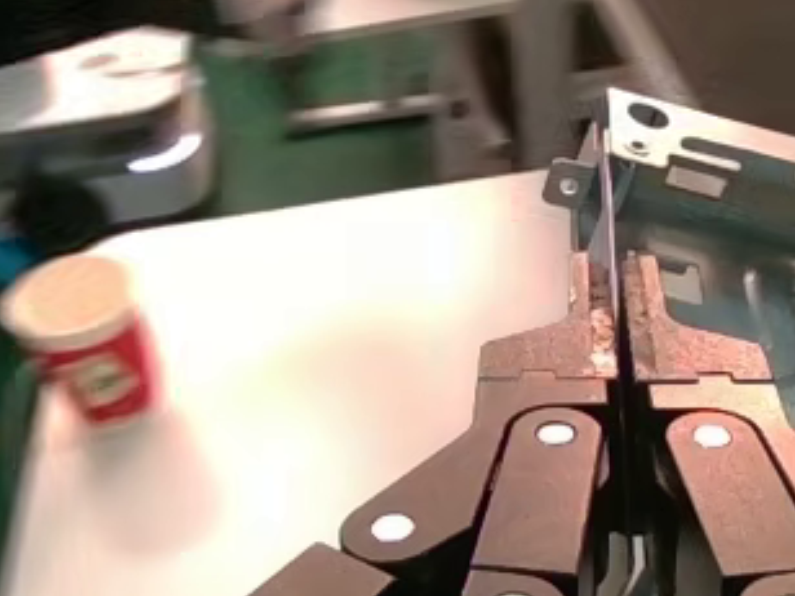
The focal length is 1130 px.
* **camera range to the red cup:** 681 millimetres
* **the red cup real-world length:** 111 millimetres
